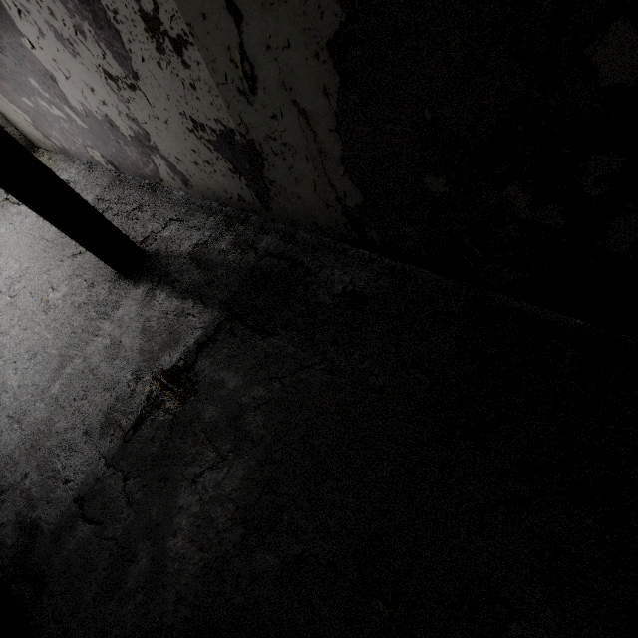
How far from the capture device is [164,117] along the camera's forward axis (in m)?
4.48

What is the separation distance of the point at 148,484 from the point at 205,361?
163 cm

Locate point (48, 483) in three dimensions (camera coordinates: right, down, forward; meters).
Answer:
(-3.60, 2.20, 4.25)

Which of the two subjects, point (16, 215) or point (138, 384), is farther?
point (16, 215)

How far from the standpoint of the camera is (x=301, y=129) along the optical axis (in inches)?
132

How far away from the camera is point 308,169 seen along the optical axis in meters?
3.83

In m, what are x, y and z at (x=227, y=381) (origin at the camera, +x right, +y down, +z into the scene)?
(-1.22, 0.84, 4.28)

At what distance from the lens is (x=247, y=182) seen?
4809 millimetres

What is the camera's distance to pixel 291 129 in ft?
11.2

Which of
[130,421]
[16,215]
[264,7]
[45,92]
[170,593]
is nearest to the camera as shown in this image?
[264,7]

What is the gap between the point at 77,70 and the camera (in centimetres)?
465

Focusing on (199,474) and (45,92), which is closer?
(199,474)

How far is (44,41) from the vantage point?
4.47m

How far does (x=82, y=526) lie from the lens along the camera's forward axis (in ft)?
12.7

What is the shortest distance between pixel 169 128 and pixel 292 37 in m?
2.91

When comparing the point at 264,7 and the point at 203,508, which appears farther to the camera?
the point at 203,508

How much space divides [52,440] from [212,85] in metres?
5.13

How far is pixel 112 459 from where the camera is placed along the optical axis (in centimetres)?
418

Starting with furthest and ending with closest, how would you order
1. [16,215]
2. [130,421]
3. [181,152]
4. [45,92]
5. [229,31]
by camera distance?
[16,215] > [45,92] > [181,152] > [130,421] > [229,31]

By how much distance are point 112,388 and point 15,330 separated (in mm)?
2803

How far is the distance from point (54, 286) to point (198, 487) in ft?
16.5

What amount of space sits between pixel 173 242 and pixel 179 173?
4.08 ft

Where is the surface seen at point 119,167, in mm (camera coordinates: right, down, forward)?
(-4472, -3379, 7137)
